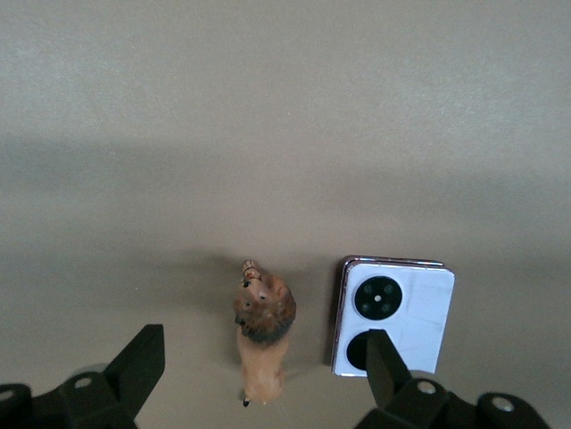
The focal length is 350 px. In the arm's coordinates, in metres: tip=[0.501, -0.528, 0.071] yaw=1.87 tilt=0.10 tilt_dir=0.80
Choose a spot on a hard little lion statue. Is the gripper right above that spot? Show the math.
Hard little lion statue: pixel (264, 303)
Where the gripper would land: (266, 334)
Gap right in the image ~ -0.001 m
Gap up in the image ~ 0.017 m
Image right, in the arm's axes = (cos(yaw), sin(yaw)) = (cos(1.87), sin(1.87)) = (-0.295, 0.956)
Image up, in the arm's axes = (-sin(yaw), cos(yaw)) = (-0.956, -0.295)
Move = gap right * image right + gap up * image up = -0.001 * (-0.295, 0.956) + 0.017 * (-0.956, -0.295) = (-0.016, -0.006) m
Goal = tip + move = (0.501, -0.528) + (-0.016, -0.006) = (0.485, -0.534) m
Length of the move = sqrt((-0.016)**2 + (-0.006)**2) = 0.017 m
Lined up (within 0.02 m)? 0.017 < 0.02, so yes
